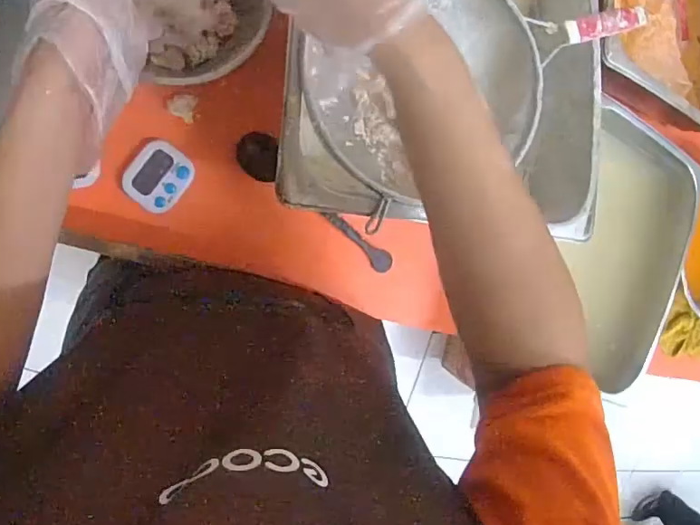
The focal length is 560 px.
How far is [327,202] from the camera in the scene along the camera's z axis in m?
0.448

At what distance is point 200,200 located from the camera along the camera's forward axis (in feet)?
1.804

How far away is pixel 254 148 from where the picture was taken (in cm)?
53.8

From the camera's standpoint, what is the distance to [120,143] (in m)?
0.513

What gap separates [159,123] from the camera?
525 mm

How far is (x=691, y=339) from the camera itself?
853 mm
